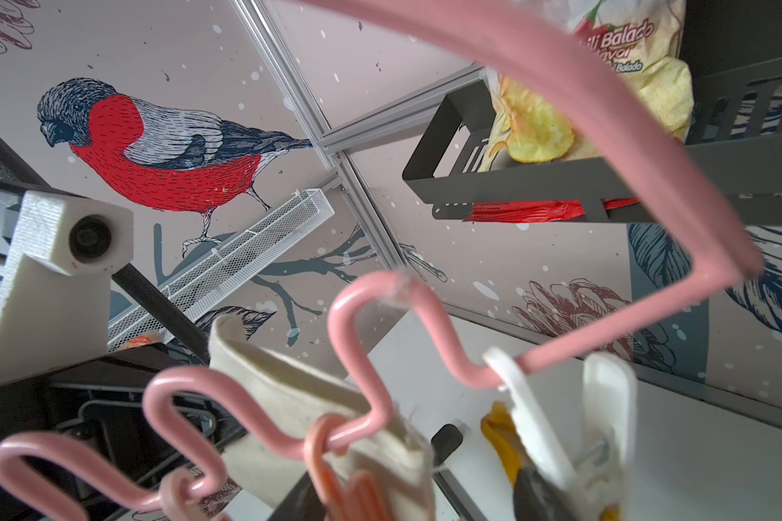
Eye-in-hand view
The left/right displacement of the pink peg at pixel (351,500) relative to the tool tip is 0.018 m to the left.
